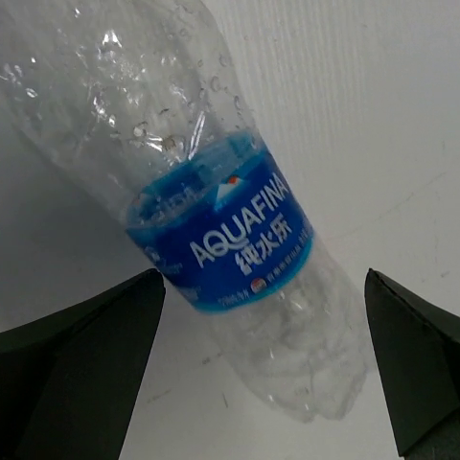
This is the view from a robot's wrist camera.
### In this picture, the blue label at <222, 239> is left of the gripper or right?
left

